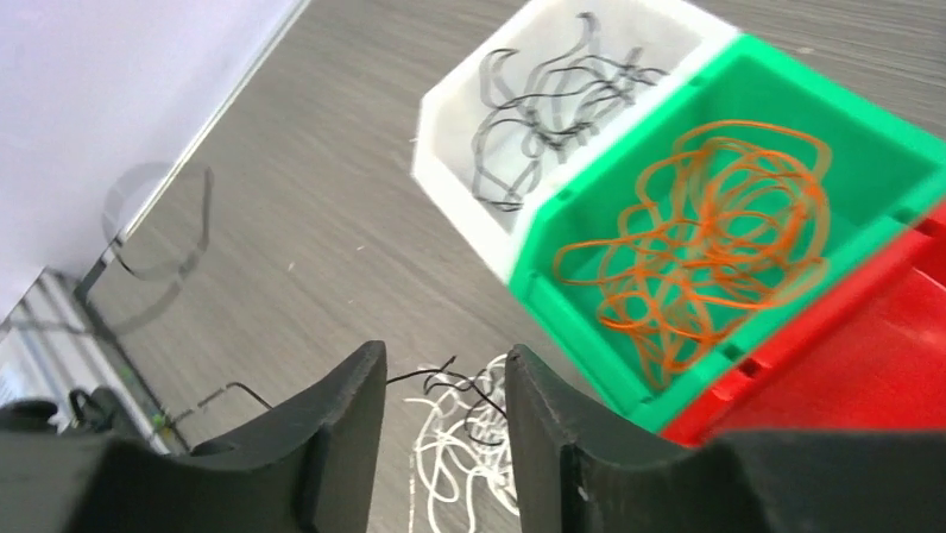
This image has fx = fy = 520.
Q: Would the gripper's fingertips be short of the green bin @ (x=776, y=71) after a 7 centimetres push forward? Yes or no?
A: Yes
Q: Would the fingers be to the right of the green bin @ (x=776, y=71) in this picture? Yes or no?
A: No
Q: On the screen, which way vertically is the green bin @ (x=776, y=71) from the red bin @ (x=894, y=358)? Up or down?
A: up
